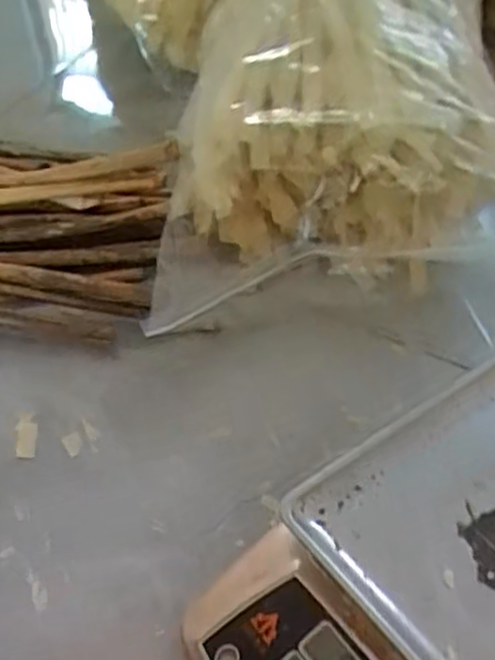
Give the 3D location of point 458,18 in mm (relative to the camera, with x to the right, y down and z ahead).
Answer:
(227, -333, 831)

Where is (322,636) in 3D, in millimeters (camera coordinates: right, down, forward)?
(50, 204, 449)

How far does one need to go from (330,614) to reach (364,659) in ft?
0.12

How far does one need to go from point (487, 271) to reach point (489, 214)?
0.06 m

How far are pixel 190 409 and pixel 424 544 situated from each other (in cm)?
27.9

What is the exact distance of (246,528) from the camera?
0.58 metres

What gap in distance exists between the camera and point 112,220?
793 mm

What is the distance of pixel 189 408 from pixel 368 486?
0.23 m

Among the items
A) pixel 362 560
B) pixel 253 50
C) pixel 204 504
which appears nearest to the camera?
pixel 362 560

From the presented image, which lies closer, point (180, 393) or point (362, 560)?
point (362, 560)

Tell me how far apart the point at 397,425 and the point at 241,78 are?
39.2 cm

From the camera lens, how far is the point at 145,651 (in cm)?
49.9

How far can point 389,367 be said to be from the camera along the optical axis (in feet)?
2.34

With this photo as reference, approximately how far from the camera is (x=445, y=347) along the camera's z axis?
76.4 cm

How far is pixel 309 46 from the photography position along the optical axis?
738mm

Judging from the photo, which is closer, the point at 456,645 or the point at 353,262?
the point at 456,645

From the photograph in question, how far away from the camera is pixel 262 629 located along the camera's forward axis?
0.47m

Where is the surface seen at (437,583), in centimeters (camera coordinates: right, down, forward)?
(12.1, 16.2, 43.8)

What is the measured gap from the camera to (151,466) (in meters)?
0.62

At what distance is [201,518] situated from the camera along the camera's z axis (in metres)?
0.58

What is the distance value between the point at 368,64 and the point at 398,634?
541 mm

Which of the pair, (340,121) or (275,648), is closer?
(275,648)

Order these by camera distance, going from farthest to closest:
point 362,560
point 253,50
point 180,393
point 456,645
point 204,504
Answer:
1. point 253,50
2. point 180,393
3. point 204,504
4. point 362,560
5. point 456,645
